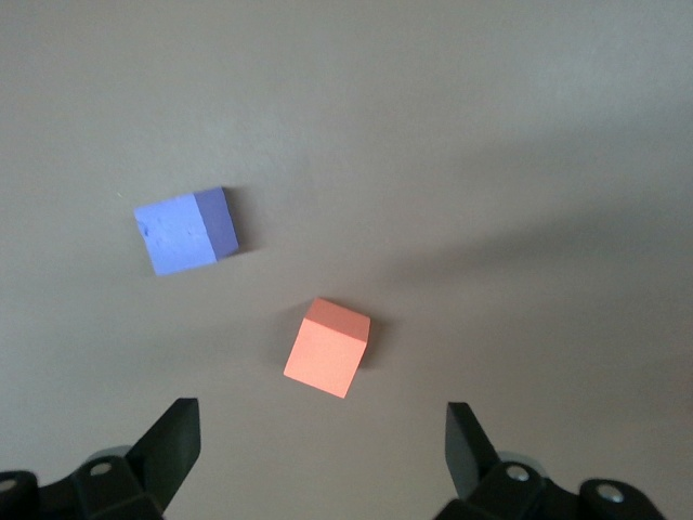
### If a pointer moved straight across the picture from left to right, would it pass the loose orange block at x=327, y=350 before the loose purple block at x=187, y=231?
(A) no (B) yes
(A)

### If something struck the loose purple block at x=187, y=231 on its right as seen in the photo, would the loose purple block at x=187, y=231 move toward the middle or the edge of the frame?
(A) the middle (B) the edge
(B)

